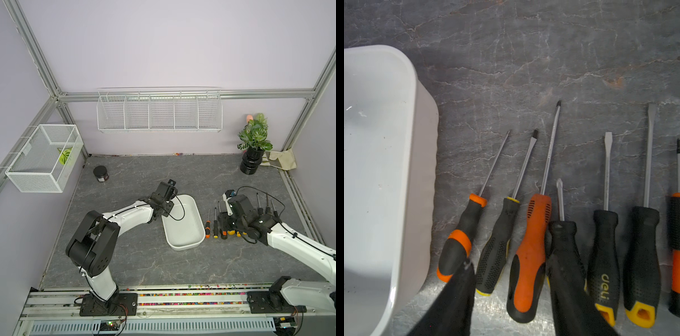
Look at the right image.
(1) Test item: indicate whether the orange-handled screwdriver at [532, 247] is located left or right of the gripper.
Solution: Right
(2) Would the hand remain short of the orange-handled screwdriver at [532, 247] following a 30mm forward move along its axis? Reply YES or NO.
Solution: YES
